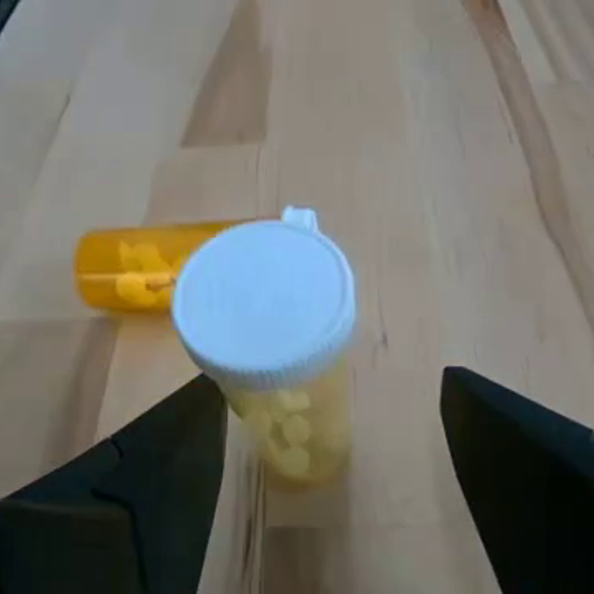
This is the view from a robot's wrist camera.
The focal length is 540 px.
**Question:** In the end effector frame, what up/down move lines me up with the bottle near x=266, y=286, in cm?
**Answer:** 3.1 cm up.

